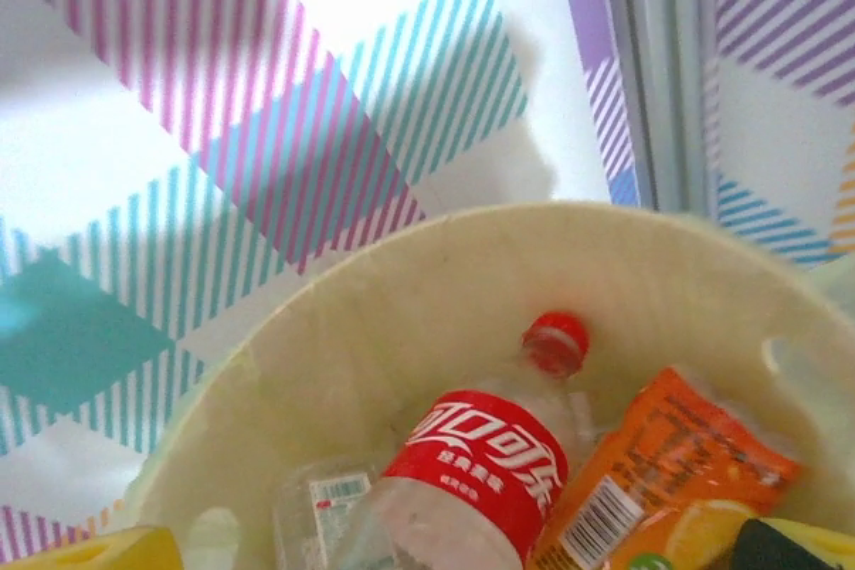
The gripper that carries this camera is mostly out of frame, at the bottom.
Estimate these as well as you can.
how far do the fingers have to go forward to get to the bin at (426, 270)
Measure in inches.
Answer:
7.1 in
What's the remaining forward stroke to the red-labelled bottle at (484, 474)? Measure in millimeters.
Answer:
85 mm
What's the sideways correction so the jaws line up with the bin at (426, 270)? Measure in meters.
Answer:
0.012 m to the left
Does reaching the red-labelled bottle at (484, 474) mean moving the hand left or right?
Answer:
Right
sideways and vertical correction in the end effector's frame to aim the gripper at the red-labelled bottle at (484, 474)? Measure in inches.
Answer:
0.4 in to the right, then 2.1 in down
